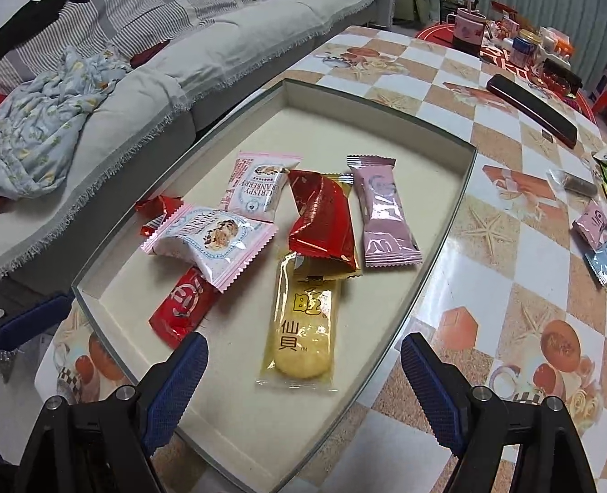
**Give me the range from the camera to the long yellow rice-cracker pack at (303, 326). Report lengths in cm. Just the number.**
15.5

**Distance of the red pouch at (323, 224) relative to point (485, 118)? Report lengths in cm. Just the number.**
27.7

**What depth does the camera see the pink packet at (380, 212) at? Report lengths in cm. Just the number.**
18.7

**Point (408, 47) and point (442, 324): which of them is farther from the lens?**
point (408, 47)

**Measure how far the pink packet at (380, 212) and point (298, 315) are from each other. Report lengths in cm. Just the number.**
8.9

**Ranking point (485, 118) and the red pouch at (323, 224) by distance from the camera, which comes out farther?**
point (485, 118)

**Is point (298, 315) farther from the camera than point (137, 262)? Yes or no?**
No.

